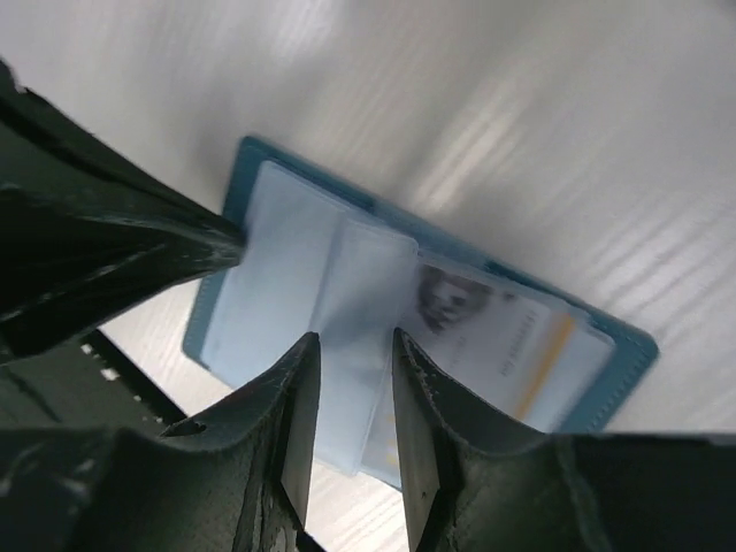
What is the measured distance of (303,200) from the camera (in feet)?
0.52

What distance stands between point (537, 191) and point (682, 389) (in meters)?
0.07

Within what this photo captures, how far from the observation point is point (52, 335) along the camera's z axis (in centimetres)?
13.9

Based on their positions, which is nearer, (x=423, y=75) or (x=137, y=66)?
(x=423, y=75)

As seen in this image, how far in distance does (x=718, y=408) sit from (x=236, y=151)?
182 millimetres

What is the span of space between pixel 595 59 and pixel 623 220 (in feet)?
0.15

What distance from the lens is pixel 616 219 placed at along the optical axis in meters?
0.13

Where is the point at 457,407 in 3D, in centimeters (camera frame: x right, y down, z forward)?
(1.7, 2.4, 8.6)

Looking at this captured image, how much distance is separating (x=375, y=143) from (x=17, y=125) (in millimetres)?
97

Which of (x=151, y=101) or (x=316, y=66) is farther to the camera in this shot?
(x=151, y=101)

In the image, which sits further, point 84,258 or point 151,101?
point 151,101

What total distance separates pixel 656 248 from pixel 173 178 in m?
0.18

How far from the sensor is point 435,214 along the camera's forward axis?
0.15 m

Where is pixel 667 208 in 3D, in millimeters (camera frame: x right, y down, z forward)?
(84, -20, 125)

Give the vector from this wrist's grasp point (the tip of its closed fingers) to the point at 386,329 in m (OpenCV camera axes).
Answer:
(0.010, -0.003, 0.010)

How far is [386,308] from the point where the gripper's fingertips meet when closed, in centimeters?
1.7

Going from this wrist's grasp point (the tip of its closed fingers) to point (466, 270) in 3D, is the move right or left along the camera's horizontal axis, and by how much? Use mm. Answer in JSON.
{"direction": "right", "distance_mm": 36}

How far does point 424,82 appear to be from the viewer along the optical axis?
5.49 inches

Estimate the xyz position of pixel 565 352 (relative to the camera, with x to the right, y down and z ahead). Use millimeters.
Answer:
(63, 23, 143)

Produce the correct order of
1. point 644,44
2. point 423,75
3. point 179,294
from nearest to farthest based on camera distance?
point 644,44 < point 423,75 < point 179,294

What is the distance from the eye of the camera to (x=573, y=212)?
0.439 ft

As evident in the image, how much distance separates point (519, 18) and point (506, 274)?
0.244 feet

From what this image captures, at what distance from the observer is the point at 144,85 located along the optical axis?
17.9 cm

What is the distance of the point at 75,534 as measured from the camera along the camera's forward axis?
0.03 meters

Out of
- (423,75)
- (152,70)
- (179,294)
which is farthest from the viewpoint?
(179,294)

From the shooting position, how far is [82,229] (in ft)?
0.40

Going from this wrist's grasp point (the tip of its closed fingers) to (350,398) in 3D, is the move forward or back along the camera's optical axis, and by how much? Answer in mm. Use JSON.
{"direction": "forward", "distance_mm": 23}
